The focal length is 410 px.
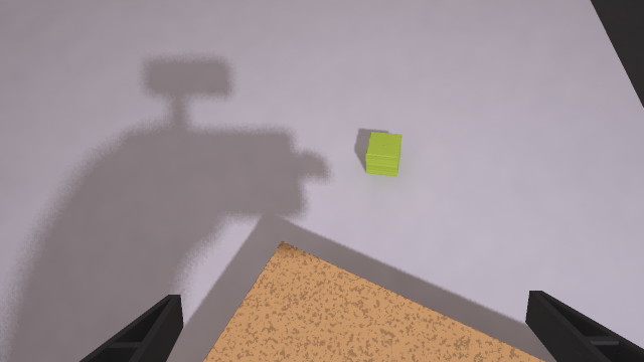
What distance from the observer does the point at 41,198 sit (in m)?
0.456

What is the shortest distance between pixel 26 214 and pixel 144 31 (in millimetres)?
332

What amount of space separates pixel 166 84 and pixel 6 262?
0.274m

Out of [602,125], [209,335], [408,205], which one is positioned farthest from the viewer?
[602,125]

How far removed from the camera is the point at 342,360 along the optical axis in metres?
0.253

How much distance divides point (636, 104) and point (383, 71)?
273 millimetres

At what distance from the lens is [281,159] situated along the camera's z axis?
1.476ft

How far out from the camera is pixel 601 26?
521 millimetres

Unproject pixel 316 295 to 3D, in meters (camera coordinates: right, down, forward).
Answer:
(-0.004, 0.077, 0.280)

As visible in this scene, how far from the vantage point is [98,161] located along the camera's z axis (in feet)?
1.577

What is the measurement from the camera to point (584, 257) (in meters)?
0.346

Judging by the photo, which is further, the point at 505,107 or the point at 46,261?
the point at 505,107

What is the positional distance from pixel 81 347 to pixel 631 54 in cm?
191.2

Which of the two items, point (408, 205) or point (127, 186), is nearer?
point (408, 205)

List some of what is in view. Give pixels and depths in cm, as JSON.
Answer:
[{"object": "cube", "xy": [383, 154], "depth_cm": 39.8}]

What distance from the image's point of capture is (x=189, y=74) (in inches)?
22.01

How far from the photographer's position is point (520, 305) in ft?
1.080

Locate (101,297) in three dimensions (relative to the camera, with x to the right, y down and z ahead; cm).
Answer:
(-20.0, 10.5, 37.6)
